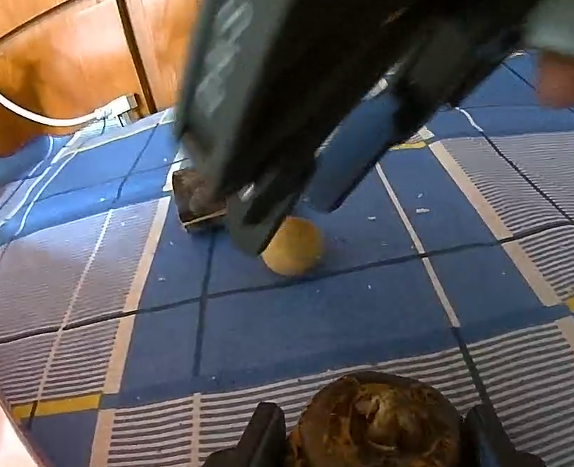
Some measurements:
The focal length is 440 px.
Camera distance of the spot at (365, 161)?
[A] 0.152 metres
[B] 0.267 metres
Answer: [A]
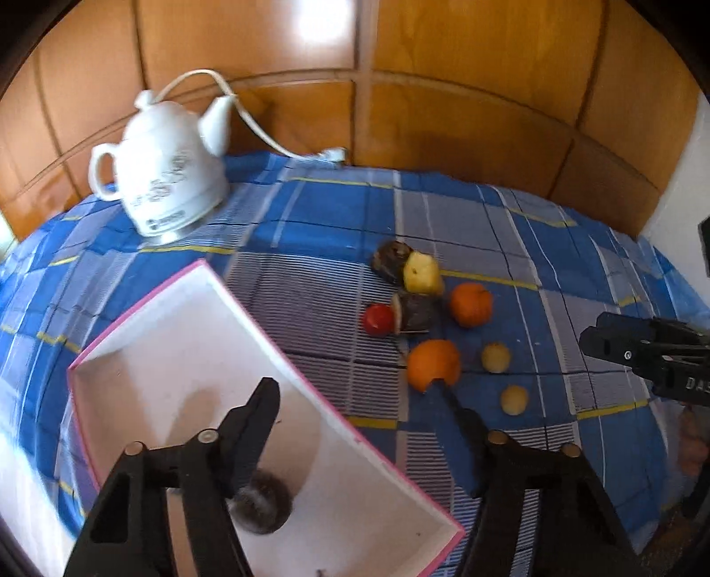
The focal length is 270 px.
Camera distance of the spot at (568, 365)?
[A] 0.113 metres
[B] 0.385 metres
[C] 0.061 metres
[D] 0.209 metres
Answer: [D]
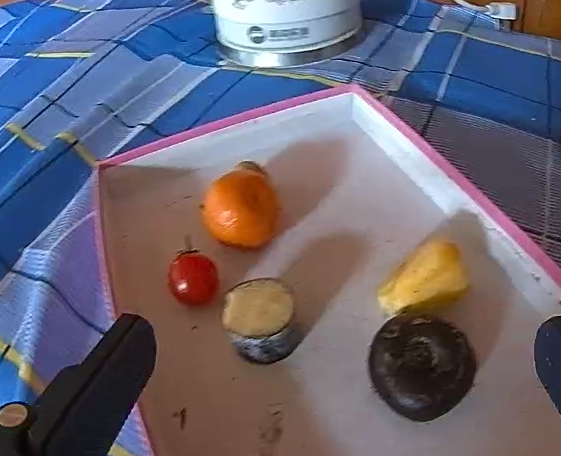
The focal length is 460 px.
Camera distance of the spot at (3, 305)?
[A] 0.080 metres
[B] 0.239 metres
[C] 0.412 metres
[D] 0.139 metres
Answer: [B]
